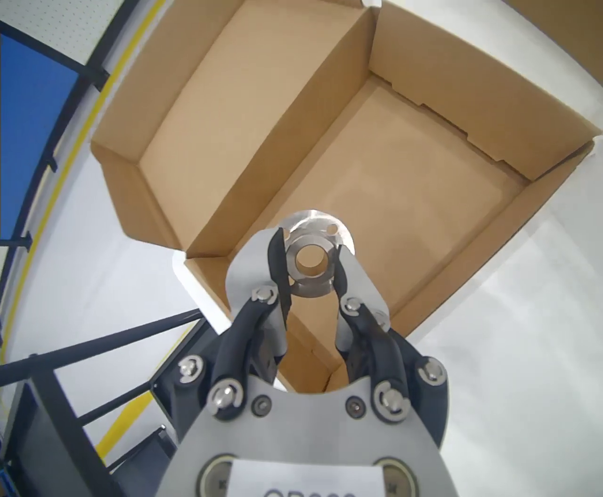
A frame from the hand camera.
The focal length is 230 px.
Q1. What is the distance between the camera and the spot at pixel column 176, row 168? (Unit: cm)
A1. 26.9 cm.

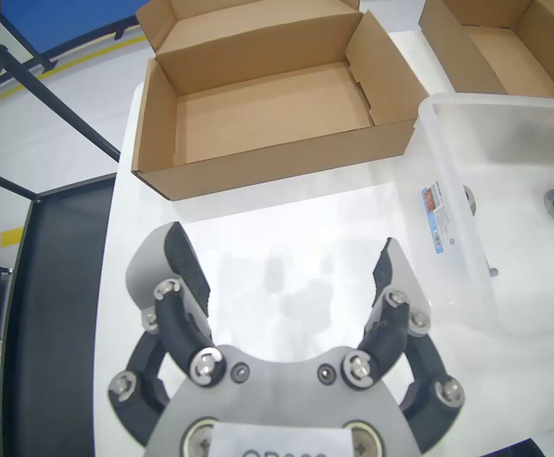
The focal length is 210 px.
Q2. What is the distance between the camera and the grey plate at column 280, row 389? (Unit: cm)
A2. 5.8 cm.

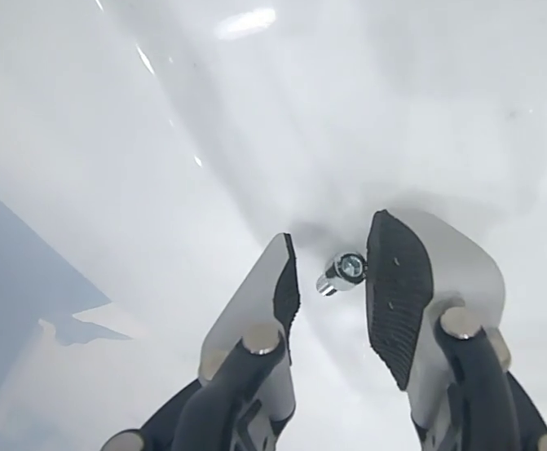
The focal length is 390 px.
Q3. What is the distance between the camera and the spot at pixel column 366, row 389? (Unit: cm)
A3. 19.8 cm.

